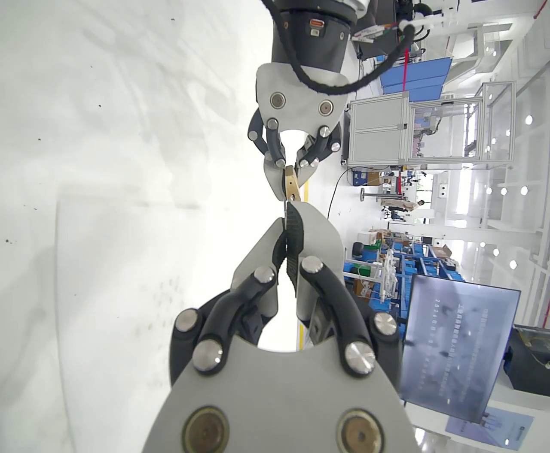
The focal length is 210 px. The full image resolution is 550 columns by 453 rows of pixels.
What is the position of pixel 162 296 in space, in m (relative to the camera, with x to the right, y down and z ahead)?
(-0.145, 0.097, 0.247)

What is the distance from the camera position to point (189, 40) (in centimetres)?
24.8

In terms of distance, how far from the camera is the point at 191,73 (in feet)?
0.842

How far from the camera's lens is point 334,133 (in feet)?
0.597

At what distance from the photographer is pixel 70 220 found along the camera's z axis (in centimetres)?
17.0

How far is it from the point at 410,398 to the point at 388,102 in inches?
140.41

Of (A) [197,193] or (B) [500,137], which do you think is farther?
(B) [500,137]

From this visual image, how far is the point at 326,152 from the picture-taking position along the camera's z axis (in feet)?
0.635

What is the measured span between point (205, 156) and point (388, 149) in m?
3.194

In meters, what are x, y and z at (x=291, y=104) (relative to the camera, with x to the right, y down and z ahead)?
(0.010, -0.091, 0.160)

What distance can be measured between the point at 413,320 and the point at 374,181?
2.448m

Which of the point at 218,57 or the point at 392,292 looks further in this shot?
the point at 392,292

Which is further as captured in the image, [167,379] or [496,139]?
[496,139]

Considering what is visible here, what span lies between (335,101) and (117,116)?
0.695 feet

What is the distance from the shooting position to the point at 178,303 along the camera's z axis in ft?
0.876

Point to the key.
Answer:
(285,213)

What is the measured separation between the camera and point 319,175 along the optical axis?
252.1cm

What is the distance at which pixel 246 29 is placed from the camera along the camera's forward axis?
1.080ft
